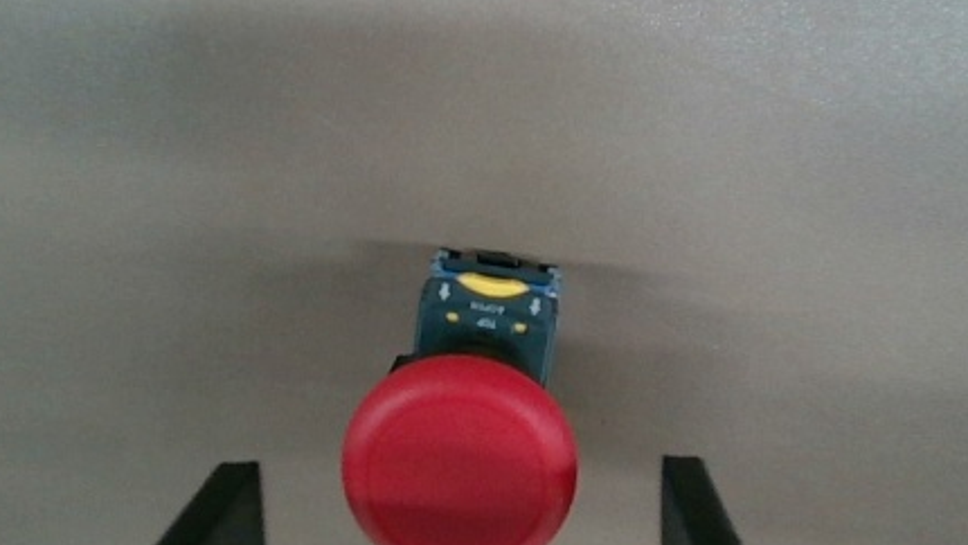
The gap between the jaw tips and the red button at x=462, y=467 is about 3.0 cm.
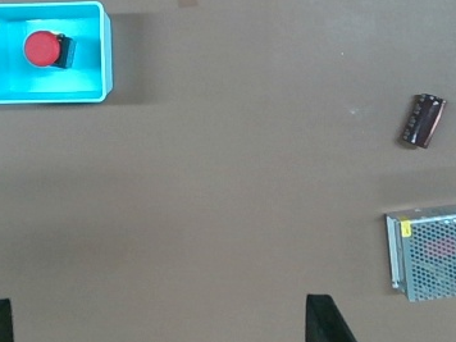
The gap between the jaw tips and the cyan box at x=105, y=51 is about 42.3 cm.
